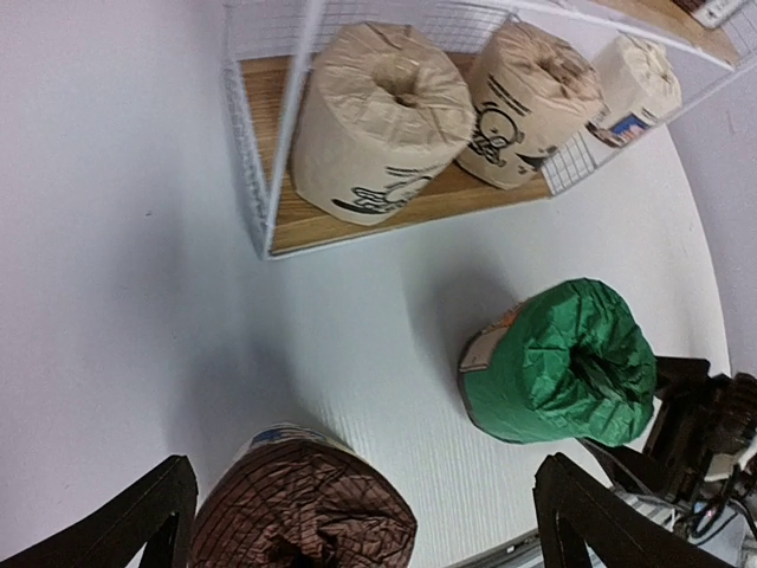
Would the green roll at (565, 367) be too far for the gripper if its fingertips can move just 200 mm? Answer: no
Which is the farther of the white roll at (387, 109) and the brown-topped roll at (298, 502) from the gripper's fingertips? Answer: the white roll
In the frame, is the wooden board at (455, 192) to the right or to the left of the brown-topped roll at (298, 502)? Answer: right
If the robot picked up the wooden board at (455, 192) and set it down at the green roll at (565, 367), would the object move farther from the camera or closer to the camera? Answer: closer
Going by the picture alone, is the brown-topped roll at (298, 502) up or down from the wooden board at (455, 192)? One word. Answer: down
